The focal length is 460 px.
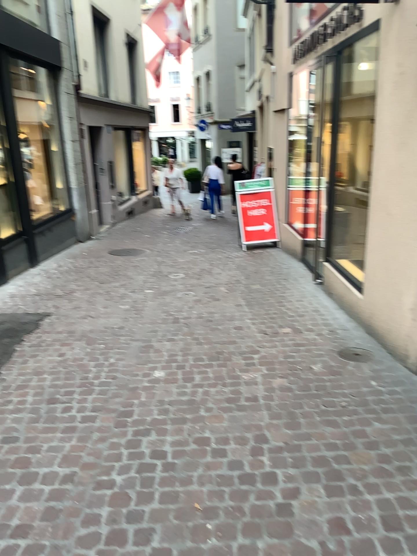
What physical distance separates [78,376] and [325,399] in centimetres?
175

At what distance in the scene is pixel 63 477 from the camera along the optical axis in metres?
2.27

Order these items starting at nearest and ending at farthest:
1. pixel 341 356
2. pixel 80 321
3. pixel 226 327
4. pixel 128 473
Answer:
pixel 128 473 → pixel 341 356 → pixel 226 327 → pixel 80 321

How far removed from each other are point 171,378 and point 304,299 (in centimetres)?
210

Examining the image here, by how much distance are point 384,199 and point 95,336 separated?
265 cm

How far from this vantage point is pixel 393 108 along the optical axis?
3.19 metres

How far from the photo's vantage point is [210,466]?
2.30 m

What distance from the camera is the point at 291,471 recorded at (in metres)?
2.24

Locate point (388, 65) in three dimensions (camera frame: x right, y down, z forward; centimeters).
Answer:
(124, -141, 315)

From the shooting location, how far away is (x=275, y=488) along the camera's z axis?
6.98 feet

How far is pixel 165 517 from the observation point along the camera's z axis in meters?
1.99

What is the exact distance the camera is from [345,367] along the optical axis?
333 cm

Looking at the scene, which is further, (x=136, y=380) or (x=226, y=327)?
(x=226, y=327)

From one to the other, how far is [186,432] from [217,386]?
57 centimetres

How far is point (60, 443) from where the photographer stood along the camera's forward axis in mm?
2549

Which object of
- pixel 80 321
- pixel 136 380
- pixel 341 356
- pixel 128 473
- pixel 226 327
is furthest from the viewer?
pixel 80 321

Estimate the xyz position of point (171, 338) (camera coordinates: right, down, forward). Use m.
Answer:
(-0.31, 0.58, 4.02)

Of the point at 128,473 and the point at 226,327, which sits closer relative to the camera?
the point at 128,473

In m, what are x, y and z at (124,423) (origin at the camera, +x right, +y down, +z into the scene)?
(-0.49, 0.89, 2.72)

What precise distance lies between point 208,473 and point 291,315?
243 centimetres

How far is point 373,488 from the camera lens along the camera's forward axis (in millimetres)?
2088

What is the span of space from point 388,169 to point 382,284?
853 mm
